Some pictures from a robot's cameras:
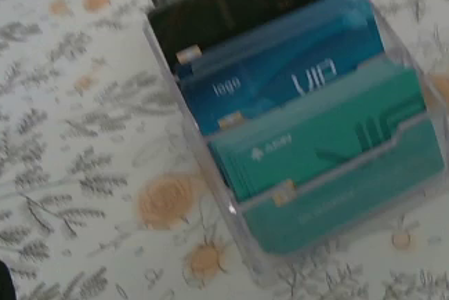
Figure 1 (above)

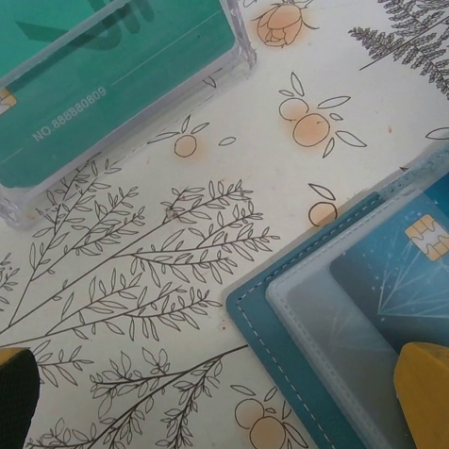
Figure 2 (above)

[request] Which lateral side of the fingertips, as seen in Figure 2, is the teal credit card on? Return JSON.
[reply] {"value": "right"}
